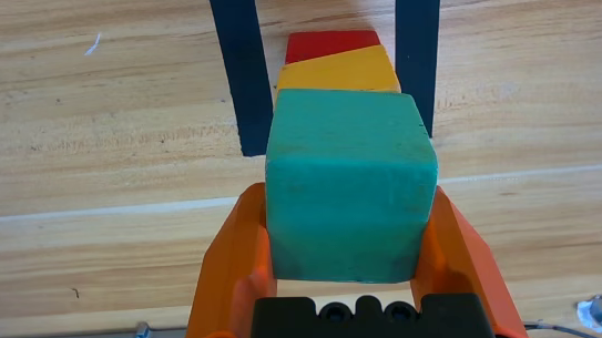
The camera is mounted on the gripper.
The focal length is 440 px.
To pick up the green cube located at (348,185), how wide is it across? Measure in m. 0.039 metres
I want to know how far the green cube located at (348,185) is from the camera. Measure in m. 0.102 metres
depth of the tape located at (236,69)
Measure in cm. 21.1 centimetres
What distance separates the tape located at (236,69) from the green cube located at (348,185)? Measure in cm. 12.9 centimetres
